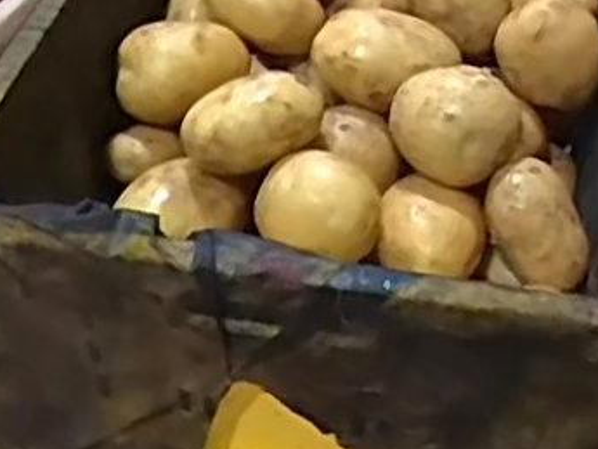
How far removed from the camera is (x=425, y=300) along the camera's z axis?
49.8 centimetres

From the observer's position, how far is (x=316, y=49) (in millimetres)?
750

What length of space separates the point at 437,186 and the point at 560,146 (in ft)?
0.621

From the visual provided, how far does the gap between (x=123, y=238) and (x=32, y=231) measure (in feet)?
0.146

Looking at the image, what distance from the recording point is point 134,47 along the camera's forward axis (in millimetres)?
743

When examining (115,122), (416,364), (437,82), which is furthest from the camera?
(115,122)

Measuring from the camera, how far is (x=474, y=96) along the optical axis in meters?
0.669

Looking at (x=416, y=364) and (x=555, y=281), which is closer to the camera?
(x=416, y=364)

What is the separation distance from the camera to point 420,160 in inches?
27.33

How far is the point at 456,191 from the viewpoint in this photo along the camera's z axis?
0.700m

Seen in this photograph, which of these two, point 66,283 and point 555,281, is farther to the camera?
point 555,281

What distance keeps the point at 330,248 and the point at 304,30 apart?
0.643 ft

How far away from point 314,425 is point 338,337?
0.114 metres

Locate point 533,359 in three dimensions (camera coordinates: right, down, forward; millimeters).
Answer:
(116, 66, 510)

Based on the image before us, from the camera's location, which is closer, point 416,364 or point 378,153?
point 416,364

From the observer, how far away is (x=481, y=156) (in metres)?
0.681

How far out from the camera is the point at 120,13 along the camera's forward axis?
758 mm

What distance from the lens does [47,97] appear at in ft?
2.188

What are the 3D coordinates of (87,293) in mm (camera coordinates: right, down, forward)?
(-111, 36, 555)

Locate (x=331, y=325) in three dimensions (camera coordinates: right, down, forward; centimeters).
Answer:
(1.7, 5.0, 52.2)

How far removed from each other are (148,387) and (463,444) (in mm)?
184

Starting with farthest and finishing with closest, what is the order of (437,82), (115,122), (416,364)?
(115,122), (437,82), (416,364)

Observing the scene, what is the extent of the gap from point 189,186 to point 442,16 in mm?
229
